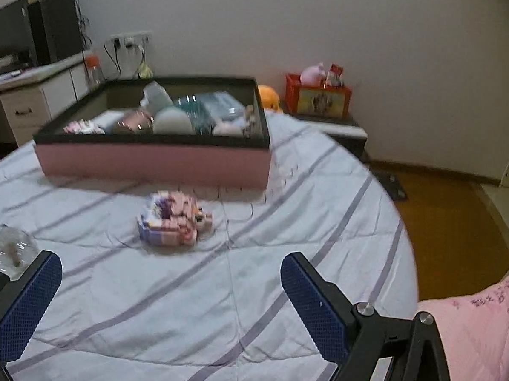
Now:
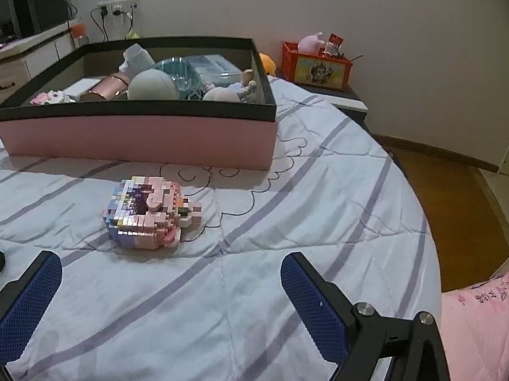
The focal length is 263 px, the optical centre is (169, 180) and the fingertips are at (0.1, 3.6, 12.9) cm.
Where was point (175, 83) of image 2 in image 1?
[190, 118]
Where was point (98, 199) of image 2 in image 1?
[129, 210]
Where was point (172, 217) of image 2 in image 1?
[190, 221]
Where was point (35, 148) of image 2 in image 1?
[70, 169]
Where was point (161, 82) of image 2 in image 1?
[179, 118]
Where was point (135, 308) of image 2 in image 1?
[162, 288]
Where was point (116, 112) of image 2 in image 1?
[141, 142]
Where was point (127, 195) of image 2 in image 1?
[155, 205]
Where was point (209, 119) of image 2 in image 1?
[218, 148]
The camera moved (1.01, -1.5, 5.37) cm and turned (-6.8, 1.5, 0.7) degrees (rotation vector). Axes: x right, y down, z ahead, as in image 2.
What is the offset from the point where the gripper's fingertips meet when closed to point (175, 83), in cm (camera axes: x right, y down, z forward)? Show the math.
Same point in image 1: (190, 118)
Lens distortion: small
Corrected for the turn = (190, 118) rotated by (6.8, -1.5, -0.7) degrees = (183, 84)
Parallax in x = 183 - 175 = 8 px, too small to triangulate
Depth ~ 20.4 cm
Right of the camera ~ 0.5 cm
Down from the camera ~ -7.9 cm
Offset = (right, down, depth) - fingertips = (0.5, -7.9, 20.4) - (0.1, 3.6, 12.9) = (0.4, -11.5, 7.5) cm
Between the fingers? no
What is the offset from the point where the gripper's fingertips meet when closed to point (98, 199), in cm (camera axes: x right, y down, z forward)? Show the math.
Same point in image 1: (129, 210)
Lens distortion: too large to triangulate
Depth ~ 19.9 cm
Right of the camera = (x - centre x) * depth / focal length = (98 - 169) * 19.9 / 263 = -5.4 cm
Down from the camera = (y - centre y) * depth / focal length = (199 - 180) * 19.9 / 263 = 1.4 cm
Offset = (right, down, depth) - fingertips = (-5.4, 1.4, 19.9) - (0.1, 3.6, 12.9) = (-5.5, -2.2, 7.0) cm
Between the fingers? no
